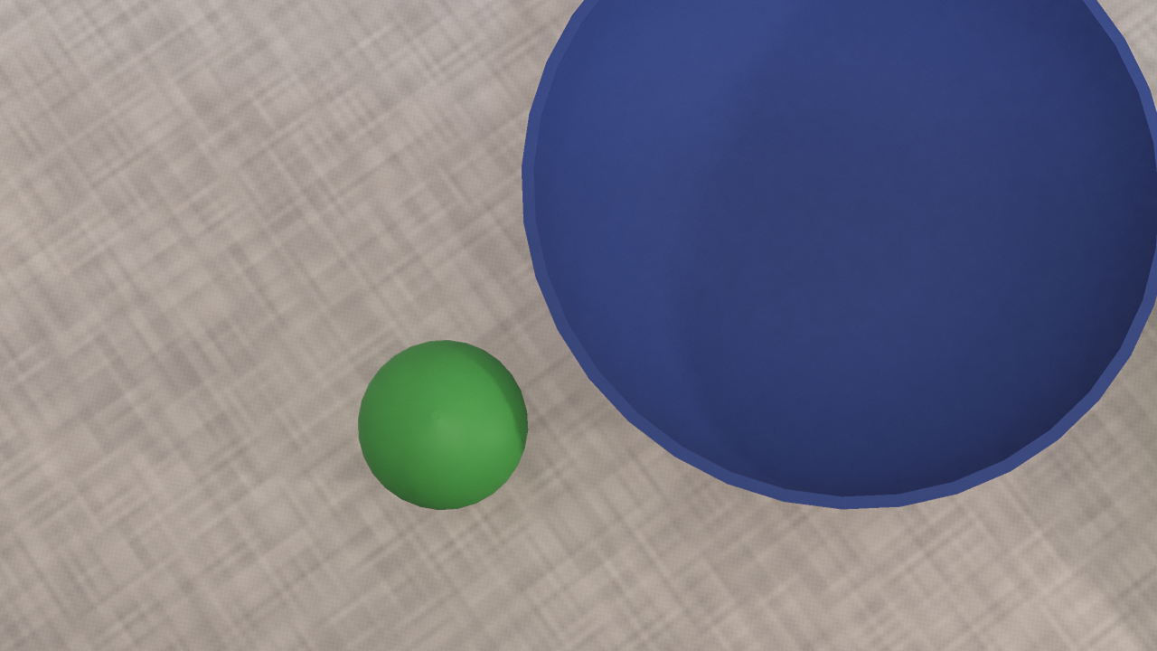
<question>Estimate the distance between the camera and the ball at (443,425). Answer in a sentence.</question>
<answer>The ball at (443,425) appears at a camera distance of 35.0 cm.</answer>
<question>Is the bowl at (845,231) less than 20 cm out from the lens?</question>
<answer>No.</answer>
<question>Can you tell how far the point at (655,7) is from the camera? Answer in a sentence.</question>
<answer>The image puts the point at (655,7) at a depth of 38.5 cm.</answer>
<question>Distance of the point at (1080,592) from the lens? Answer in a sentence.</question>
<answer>Measured from the camera, the point at (1080,592) is 38.6 cm away.</answer>
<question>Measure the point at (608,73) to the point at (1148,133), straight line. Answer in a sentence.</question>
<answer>The Euclidean distance from the point at (608,73) to the point at (1148,133) measures 13.6 cm.</answer>
